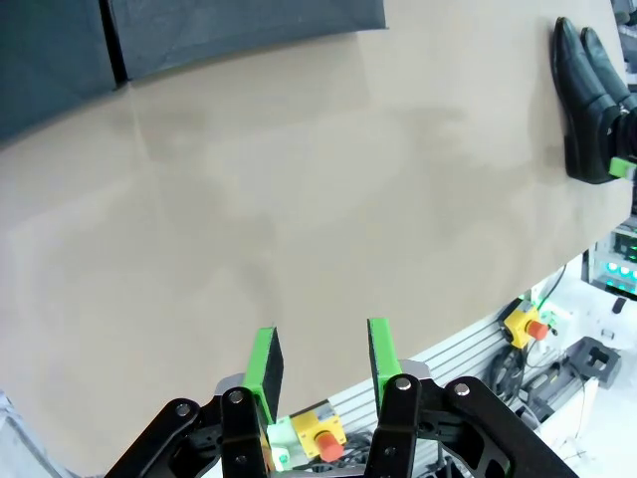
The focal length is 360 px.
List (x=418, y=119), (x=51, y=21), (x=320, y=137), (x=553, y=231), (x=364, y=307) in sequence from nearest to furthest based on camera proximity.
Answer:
(x=51, y=21)
(x=320, y=137)
(x=418, y=119)
(x=364, y=307)
(x=553, y=231)

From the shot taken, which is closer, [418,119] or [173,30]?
[173,30]

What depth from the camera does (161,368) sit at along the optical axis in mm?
334

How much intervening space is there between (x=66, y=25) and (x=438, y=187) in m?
0.40

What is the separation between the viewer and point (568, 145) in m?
0.47

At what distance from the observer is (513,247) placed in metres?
0.48

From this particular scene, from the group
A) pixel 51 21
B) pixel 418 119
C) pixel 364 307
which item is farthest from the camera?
pixel 364 307

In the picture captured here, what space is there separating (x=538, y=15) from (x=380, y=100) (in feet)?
1.16

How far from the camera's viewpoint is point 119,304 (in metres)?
0.30

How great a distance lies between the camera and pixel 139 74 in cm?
21.3

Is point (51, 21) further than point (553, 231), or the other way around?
point (553, 231)

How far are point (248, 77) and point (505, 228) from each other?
1.271ft

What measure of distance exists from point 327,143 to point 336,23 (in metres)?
0.12

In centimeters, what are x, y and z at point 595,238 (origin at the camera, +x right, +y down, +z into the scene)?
(56.7, -1.4, 58.8)

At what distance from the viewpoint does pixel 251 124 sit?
0.31m

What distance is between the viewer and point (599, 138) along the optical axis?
0.40m

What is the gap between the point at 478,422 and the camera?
83 mm

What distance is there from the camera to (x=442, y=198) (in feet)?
1.34

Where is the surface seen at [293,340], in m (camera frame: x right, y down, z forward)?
(-0.029, 0.102, 0.381)

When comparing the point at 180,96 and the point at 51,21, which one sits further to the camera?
the point at 180,96

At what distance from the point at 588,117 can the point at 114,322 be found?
665 millimetres

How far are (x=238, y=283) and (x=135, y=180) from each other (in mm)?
138

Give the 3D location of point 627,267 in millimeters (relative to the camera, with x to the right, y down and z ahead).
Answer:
(2549, 181, 2198)
